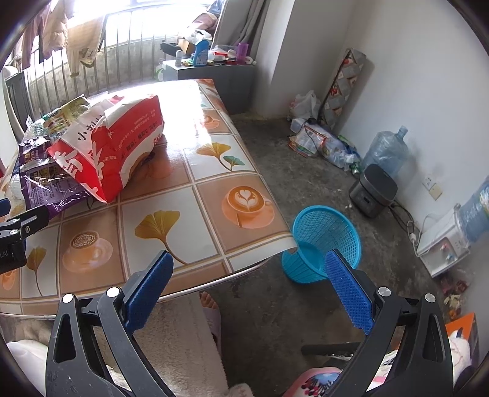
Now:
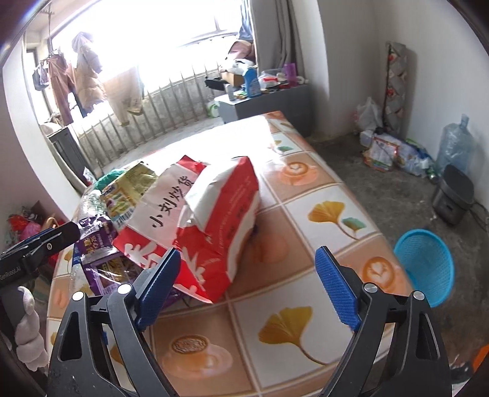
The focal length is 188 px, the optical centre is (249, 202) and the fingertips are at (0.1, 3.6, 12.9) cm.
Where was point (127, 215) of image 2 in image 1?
[62, 132]
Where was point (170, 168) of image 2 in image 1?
[102, 102]
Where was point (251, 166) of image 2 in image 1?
[158, 103]
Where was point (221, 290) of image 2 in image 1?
[115, 192]
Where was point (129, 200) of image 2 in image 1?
[66, 122]
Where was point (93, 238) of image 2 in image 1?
[32, 153]
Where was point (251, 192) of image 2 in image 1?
[154, 123]
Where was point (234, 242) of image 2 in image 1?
[131, 155]
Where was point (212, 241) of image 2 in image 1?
[112, 137]
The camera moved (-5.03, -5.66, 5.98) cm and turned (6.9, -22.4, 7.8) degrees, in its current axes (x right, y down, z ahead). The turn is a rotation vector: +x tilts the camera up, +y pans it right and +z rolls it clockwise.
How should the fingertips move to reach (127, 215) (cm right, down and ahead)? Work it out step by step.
In image 1: (62, 132)
Lens distortion: too large to triangulate
Estimated depth: about 18.4 cm
Right of the camera: about -14.1 cm
Down from the camera: about 1.6 cm
From the fingertips = (right, down, depth) - fingertips = (-14.1, 1.6, 18.4) - (0.1, 3.6, 12.9) = (-14.2, -2.0, 5.5) cm
Between the fingers? no
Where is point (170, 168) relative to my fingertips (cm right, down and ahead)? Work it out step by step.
In image 1: (102, 102)
Lens distortion: too large to triangulate
Estimated depth: about 22.6 cm
Right of the camera: about -10.2 cm
Down from the camera: about -4.4 cm
From the fingertips = (right, down, depth) - fingertips = (-10.2, -4.4, 22.6) - (0.1, 3.6, 12.9) = (-10.3, -8.0, 9.7) cm
Between the fingers? no
